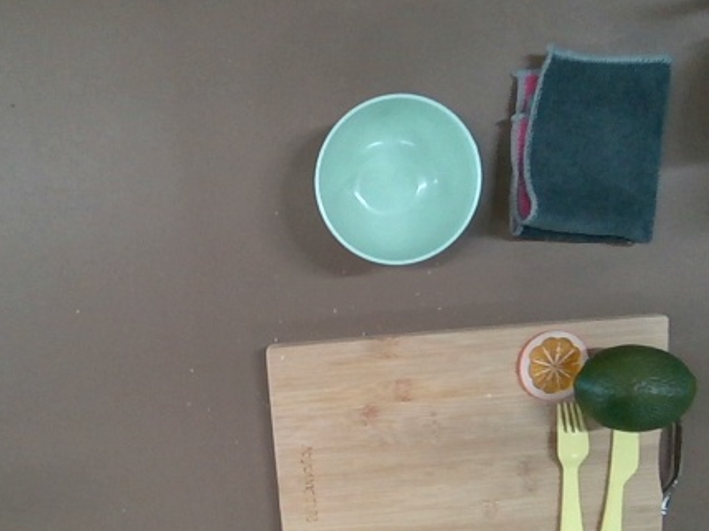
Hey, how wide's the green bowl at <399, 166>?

About 11.8cm

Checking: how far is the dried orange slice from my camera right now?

About 51.6cm

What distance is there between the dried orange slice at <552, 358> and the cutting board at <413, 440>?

About 13.1cm

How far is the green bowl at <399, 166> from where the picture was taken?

About 49.4cm

